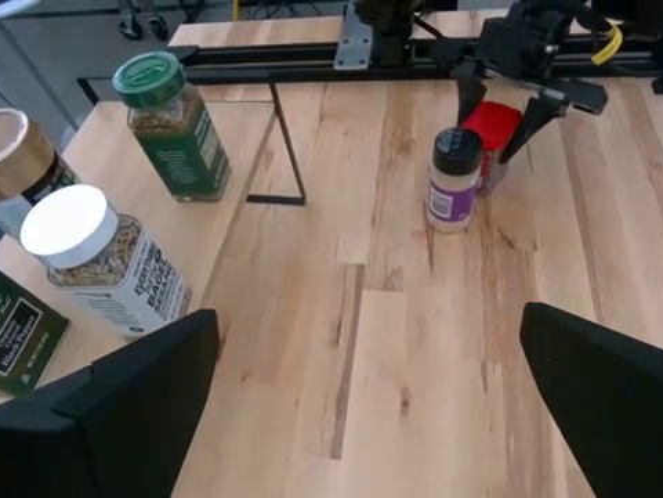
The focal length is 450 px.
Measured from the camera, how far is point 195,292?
1.030 ft

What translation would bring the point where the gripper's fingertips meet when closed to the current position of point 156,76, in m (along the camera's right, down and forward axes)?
(-0.121, -0.129, 0.174)

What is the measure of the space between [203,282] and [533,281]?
32.1 cm

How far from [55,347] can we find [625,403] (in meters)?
0.329

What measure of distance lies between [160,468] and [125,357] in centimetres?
2.3

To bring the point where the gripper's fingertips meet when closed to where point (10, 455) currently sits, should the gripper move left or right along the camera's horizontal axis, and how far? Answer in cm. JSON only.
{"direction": "left", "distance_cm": 4.4}

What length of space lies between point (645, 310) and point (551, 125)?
26.5 centimetres

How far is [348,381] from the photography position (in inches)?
16.24

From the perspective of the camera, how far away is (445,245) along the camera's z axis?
1.588 ft

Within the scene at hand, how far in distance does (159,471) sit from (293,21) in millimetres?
824

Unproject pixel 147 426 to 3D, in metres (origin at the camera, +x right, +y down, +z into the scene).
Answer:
(-0.031, 0.030, 0.075)

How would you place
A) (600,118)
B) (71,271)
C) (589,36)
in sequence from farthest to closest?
(589,36)
(600,118)
(71,271)

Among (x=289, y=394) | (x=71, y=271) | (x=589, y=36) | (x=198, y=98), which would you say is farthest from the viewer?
(x=589, y=36)

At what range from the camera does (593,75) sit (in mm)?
612

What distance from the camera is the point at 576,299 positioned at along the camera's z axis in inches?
16.97

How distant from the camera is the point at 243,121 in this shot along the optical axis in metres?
0.416

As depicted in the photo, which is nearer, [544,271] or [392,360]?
[392,360]

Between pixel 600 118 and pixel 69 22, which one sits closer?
pixel 600 118

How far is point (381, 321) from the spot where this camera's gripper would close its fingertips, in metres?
0.340

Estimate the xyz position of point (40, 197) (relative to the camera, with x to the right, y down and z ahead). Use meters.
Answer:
(-0.181, -0.032, 0.275)

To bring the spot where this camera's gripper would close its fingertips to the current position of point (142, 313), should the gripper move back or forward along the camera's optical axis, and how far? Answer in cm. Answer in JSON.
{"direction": "forward", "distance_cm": 15.2}

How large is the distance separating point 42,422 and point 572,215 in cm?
52.8

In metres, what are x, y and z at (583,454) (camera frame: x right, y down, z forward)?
(0.048, 0.039, 0.085)

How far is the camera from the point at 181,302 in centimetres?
29.6

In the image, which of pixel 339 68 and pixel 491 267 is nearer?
pixel 491 267

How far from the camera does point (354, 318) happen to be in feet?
1.471

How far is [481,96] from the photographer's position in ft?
1.618
